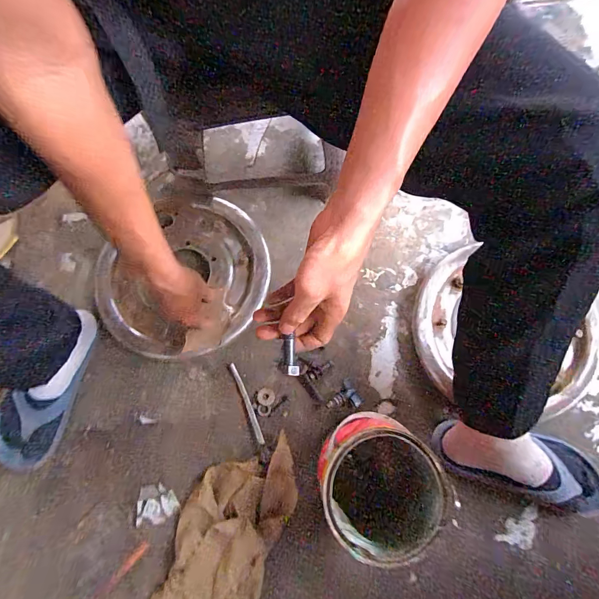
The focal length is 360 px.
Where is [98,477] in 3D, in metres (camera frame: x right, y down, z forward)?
(-0.322, 0.286, 0.582)

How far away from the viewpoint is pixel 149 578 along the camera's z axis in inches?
21.42

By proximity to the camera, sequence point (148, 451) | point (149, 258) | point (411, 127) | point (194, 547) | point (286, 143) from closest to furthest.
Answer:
point (411, 127) → point (149, 258) → point (194, 547) → point (148, 451) → point (286, 143)

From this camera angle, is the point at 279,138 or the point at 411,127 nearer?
the point at 411,127

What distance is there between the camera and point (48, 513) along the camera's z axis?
56.0 cm

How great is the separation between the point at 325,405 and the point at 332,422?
29 mm

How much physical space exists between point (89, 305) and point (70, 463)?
0.256 metres

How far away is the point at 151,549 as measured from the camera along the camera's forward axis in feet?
1.831

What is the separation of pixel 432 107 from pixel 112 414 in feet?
2.049

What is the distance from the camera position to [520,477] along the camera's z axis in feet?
1.639

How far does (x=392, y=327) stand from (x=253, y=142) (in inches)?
17.95

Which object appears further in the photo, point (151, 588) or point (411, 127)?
point (151, 588)

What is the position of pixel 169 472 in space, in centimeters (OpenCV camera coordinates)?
(-21.3, 28.4, 59.3)

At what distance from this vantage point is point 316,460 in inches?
22.48

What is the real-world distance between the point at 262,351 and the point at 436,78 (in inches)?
18.42

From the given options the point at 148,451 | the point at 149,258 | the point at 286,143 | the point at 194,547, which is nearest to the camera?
the point at 149,258

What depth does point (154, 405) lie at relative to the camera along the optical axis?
0.614m

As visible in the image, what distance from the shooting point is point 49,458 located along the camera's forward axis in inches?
22.41

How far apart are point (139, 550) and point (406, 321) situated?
56.1cm

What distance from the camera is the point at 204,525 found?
0.540m

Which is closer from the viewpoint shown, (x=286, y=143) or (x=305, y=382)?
(x=305, y=382)

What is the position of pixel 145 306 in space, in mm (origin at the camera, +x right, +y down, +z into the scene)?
(-272, 12, 638)

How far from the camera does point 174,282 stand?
42.7 centimetres
